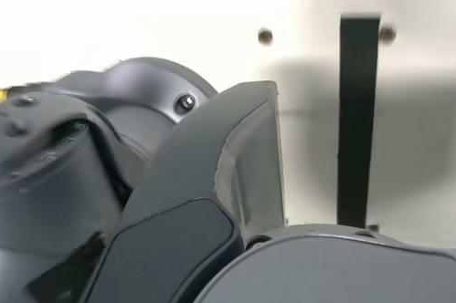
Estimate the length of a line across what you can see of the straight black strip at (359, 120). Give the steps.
Physical size ≈ 1.9 cm
Opposite edges: (339, 120), (373, 121)
Size in pixels = sqrt((373 - 339)^2 + (121 - 120)^2) = 34 px
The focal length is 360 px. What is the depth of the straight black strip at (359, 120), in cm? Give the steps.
Distance from the camera = focal length * physical size / size in pixels = 360 * 1.9 / 34 = 20.1 cm
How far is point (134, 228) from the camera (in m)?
0.072
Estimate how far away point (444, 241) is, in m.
0.239
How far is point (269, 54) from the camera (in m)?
0.201
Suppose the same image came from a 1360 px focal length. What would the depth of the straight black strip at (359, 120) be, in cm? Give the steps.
Distance from the camera = focal length * physical size / size in pixels = 1360 * 1.9 / 34 = 76.0 cm
